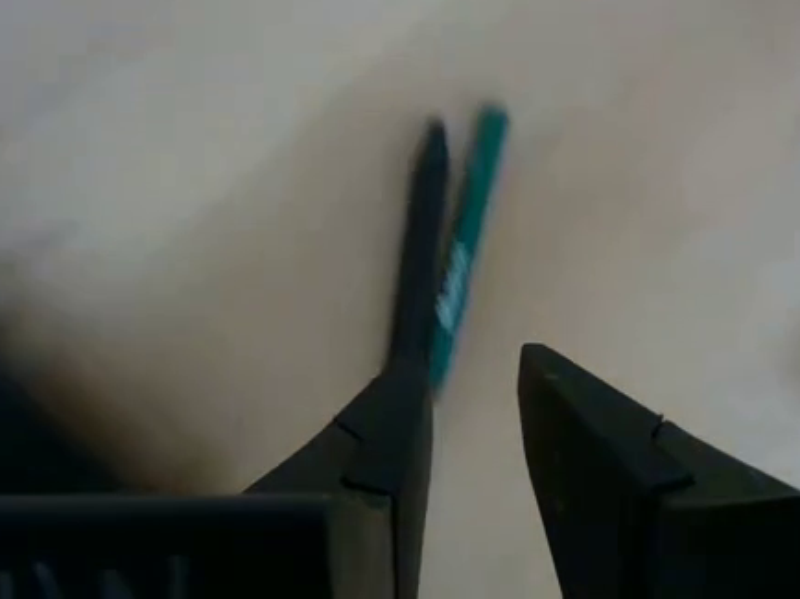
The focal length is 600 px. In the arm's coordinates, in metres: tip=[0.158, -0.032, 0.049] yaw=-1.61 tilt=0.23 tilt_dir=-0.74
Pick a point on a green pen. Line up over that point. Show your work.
Green pen: pixel (494, 118)
Going straight down, the gripper lands at: (422, 305)
Offset right in the picture ≈ 0.020 m
Offset up in the picture ≈ 0.051 m
Picture right, in the arm's axes = (cos(yaw), sin(yaw)) = (cos(-1.61), sin(-1.61)) = (-0.039, -0.999)
Picture up, in the arm's axes = (-sin(yaw), cos(yaw)) = (0.999, -0.039)
Move = offset right × picture right + offset up × picture up = 0.020 × (-0.039, -0.999) + 0.051 × (0.999, -0.039) = (0.050, -0.022) m
New position = tip + move = (0.158, -0.032) + (0.050, -0.022) = (0.208, -0.054) m
Distance to move = √(0.050² + (-0.022)²) = 0.055 m
Lined up already (within 0.02 m)? 0.055 ≥ 0.02, so no
